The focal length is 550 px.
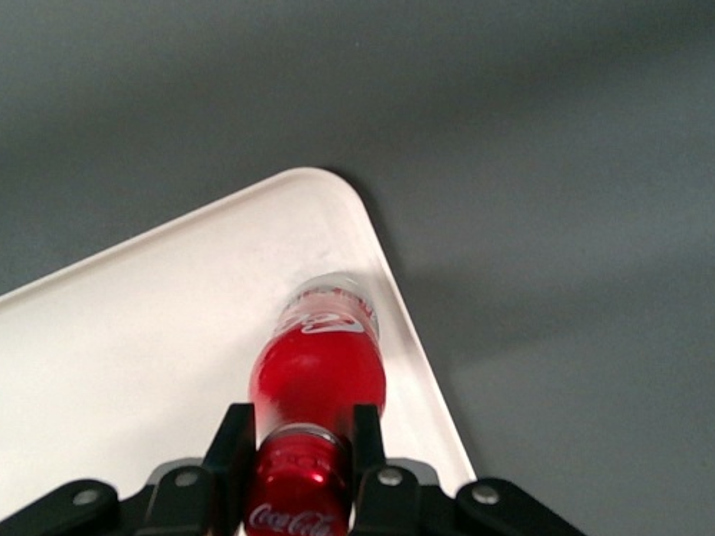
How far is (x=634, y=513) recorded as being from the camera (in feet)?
1.062

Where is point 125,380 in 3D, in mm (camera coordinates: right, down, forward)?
(-137, 67, 319)

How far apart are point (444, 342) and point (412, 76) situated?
14.8cm

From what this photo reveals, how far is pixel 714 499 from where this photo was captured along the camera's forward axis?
0.322 metres

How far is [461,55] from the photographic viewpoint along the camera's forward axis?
29.5 cm

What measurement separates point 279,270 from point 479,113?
0.459ft

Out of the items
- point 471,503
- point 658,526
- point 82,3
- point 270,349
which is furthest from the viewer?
point 658,526

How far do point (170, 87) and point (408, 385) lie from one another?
8.44 inches

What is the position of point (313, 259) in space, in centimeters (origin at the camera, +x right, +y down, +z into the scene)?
(-2.5, -0.5, 30.9)

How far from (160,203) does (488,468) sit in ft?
0.789

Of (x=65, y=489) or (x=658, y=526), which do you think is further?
(x=658, y=526)

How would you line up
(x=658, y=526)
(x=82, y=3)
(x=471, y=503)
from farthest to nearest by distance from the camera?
(x=658, y=526) → (x=82, y=3) → (x=471, y=503)

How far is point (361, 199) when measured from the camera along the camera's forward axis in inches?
11.96

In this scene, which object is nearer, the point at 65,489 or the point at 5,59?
the point at 65,489

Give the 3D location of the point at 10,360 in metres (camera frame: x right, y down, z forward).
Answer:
(-0.207, 0.056, 0.319)

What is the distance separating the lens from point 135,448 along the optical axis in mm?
324

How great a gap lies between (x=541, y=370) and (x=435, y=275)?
0.080m

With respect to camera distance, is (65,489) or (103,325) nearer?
(65,489)

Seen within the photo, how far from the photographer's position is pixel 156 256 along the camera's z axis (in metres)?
0.311

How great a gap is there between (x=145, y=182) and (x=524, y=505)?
271 millimetres

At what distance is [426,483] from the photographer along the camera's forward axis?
0.126 m

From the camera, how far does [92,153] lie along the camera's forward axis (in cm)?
30.5

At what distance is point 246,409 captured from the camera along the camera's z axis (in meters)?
0.147
